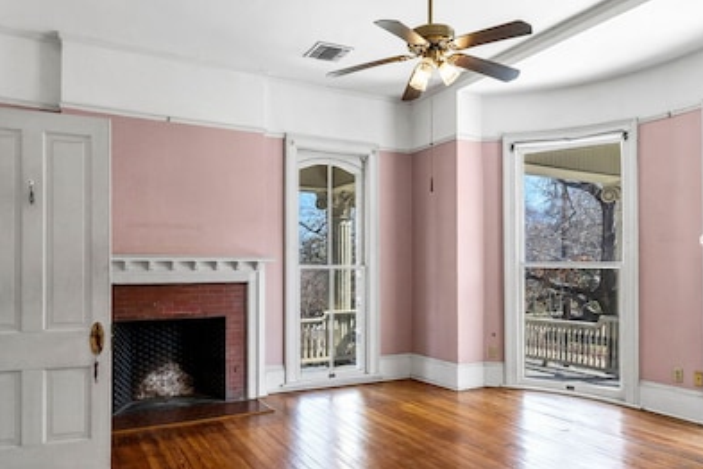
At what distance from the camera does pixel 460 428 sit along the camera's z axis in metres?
4.47

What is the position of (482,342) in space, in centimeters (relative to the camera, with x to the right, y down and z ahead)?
(135, 112, 601)

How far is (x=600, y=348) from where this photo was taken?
5.51 metres

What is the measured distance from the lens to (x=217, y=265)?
17.5 ft

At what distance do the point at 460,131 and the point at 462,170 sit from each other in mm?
396

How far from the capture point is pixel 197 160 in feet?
17.8

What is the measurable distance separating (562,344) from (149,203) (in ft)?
13.6

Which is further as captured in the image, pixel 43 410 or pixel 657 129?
pixel 657 129

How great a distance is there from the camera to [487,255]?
6.07m

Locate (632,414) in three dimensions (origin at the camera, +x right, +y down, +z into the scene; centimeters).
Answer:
(238, 152, 489)

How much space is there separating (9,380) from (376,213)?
400 centimetres

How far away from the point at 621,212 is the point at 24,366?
4.84 meters

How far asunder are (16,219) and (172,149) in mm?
2242

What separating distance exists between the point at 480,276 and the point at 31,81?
4411mm

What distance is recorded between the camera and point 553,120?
5.79 meters

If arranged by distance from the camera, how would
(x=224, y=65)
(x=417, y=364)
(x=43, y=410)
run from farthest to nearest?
1. (x=417, y=364)
2. (x=224, y=65)
3. (x=43, y=410)

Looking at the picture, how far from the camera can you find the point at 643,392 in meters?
5.05

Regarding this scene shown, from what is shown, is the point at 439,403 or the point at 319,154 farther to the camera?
the point at 319,154

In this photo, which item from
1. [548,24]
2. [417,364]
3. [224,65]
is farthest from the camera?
[417,364]

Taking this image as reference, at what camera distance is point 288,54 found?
5264 mm

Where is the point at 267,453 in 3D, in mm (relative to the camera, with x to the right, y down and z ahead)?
(-557, 1469, 3932)

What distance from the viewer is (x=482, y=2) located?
421cm

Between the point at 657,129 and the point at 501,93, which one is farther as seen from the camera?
the point at 501,93
